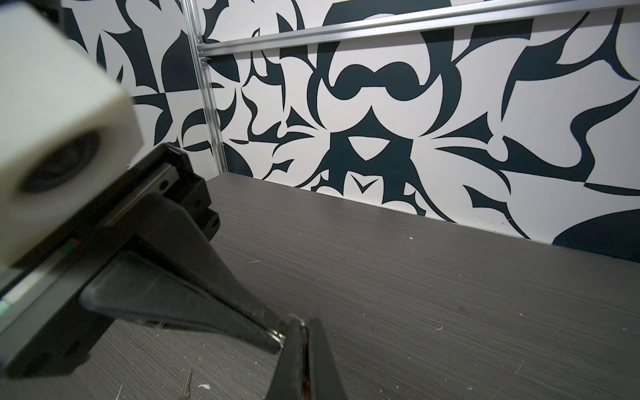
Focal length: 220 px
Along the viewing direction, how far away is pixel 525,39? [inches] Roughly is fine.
16 in
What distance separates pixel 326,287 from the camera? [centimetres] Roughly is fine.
40 cm
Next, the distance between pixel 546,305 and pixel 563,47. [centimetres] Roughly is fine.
41 cm
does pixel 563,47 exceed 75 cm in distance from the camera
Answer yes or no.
no
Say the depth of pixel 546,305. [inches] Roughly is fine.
14 in
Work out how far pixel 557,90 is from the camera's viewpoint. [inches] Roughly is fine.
16 in
